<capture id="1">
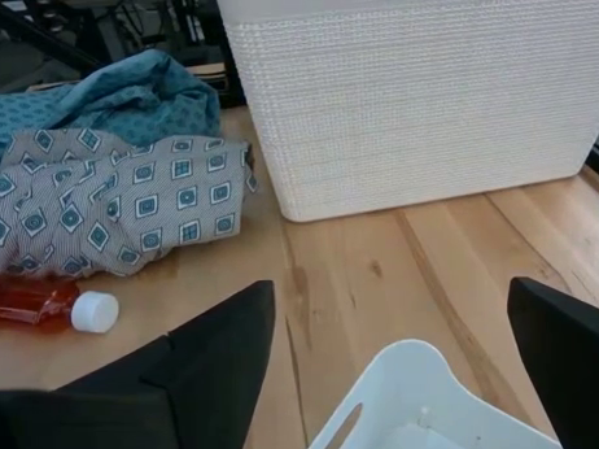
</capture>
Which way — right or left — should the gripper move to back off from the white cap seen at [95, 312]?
Right.

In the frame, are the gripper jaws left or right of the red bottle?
Right.

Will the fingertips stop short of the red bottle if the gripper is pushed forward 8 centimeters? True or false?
True.

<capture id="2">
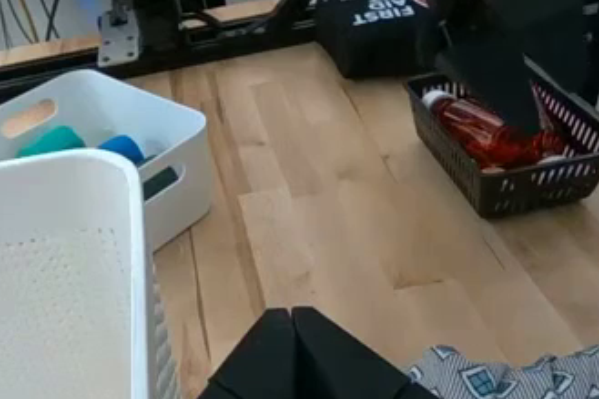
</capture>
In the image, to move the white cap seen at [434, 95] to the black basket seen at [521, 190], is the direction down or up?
Down.

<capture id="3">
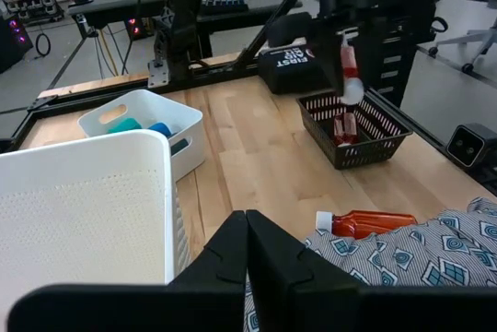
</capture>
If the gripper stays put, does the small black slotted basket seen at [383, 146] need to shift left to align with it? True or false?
True.

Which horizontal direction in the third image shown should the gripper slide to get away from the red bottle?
Left.

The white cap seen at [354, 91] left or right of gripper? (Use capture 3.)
Right.

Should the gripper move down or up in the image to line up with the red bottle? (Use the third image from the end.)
Down.

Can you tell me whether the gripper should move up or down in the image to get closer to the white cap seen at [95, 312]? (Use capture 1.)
Down.

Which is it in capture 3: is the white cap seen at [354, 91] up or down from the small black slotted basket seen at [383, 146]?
Up.

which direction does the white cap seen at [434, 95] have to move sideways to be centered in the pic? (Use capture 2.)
Left.

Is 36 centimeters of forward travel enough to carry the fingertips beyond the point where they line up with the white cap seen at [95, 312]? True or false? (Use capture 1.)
True.

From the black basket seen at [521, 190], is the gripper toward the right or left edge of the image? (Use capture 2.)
Left.

